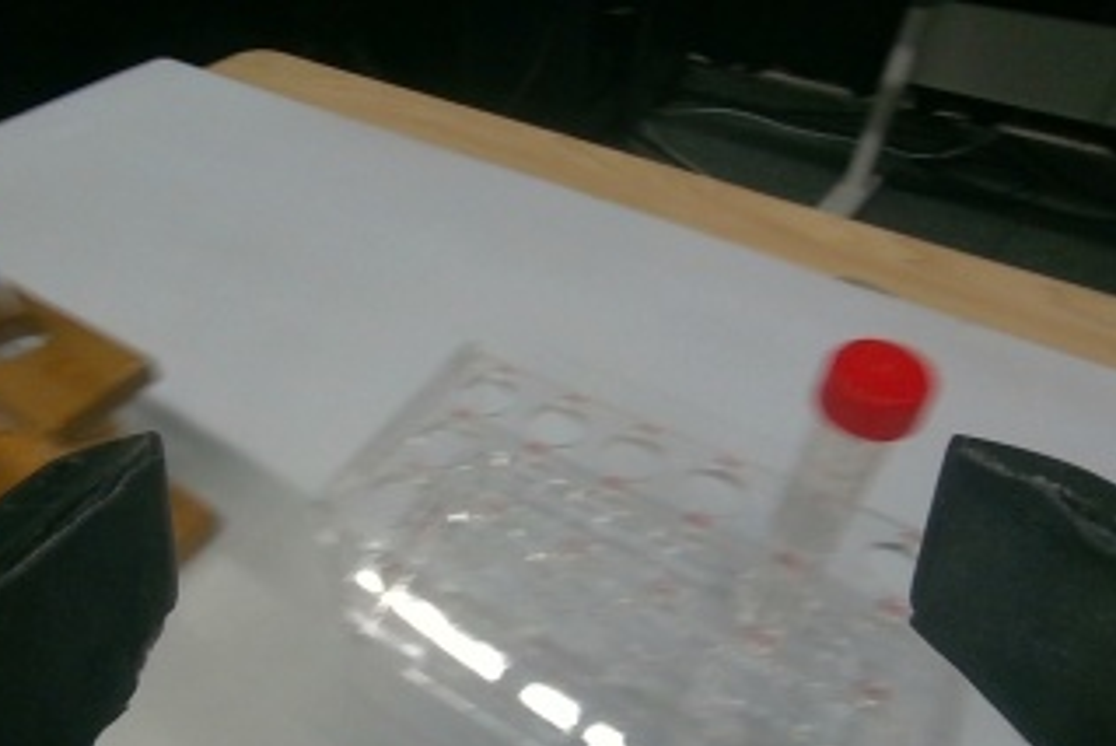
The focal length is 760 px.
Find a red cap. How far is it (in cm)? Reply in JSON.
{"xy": [879, 380], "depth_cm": 15.1}
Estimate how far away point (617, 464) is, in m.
0.21
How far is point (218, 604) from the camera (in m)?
0.26
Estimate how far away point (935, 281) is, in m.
0.42
